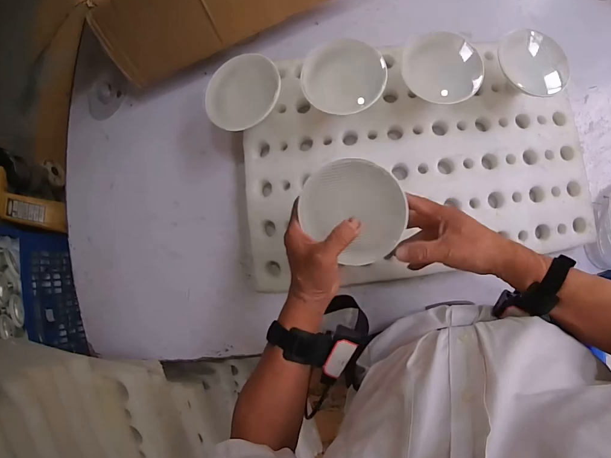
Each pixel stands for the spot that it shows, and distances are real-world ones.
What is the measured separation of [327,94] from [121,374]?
49.4 cm

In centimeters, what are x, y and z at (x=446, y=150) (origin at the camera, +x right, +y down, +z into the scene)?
(21.1, -11.8, 52.2)

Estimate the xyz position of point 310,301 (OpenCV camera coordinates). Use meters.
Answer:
(0.003, 0.077, 0.391)

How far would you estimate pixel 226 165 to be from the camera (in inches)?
24.74

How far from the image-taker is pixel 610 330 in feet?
0.877

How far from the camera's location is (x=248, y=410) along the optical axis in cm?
37.1

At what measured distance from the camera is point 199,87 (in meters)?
0.647

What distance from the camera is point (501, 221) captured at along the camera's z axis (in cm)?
50.0

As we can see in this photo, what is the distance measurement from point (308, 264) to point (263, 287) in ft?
0.696

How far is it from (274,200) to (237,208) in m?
0.085

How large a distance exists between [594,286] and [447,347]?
167mm

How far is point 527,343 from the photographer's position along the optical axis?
0.281 meters

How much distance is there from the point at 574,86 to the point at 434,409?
620 millimetres

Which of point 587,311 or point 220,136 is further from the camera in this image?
point 220,136

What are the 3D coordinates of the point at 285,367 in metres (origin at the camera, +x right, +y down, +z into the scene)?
(-0.028, 0.146, 0.379)

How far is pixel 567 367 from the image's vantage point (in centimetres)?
27.0

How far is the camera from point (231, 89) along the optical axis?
503mm

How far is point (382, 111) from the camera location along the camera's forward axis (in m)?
0.548

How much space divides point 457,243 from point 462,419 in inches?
7.35
